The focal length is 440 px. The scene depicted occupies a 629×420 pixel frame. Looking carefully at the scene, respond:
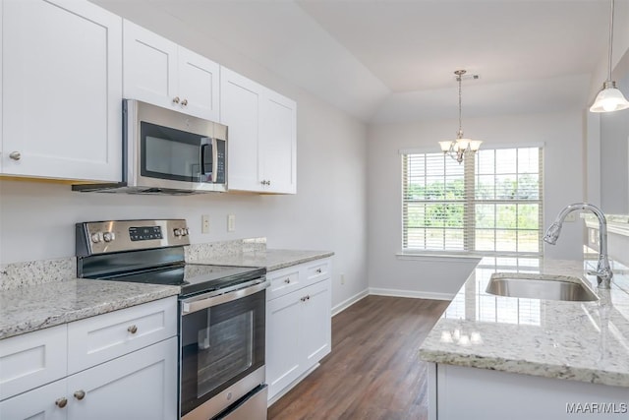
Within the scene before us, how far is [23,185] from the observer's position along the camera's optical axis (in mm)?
1831

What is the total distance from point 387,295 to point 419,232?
949mm

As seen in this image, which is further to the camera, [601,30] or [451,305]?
[601,30]

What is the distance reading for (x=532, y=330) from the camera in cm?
114

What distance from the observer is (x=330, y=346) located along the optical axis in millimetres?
3418

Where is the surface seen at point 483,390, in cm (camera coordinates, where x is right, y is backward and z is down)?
(37, -96, 39)

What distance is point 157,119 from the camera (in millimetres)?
2025

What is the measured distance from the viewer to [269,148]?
9.93 feet

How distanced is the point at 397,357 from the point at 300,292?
1.22 meters

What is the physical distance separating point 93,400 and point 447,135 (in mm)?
5155

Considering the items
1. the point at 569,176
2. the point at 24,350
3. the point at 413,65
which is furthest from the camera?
the point at 569,176

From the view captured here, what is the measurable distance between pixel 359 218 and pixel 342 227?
0.62 m

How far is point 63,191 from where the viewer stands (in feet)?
6.52

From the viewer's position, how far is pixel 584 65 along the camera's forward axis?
428 centimetres

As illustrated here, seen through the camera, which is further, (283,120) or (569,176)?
(569,176)

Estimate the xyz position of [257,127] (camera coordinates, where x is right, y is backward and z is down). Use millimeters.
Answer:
(-371, -2885, -542)

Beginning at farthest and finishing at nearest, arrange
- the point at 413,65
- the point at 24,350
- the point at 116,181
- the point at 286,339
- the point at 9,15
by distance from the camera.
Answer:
the point at 413,65 > the point at 286,339 > the point at 116,181 > the point at 9,15 > the point at 24,350

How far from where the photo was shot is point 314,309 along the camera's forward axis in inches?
119

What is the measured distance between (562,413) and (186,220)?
2.24 meters

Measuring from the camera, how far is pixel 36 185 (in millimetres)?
1886

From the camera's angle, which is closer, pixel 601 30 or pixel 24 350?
pixel 24 350

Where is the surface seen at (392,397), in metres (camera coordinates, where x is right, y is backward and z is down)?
(0.50, -2.79, 1.19)

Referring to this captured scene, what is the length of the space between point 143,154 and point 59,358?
3.06 feet
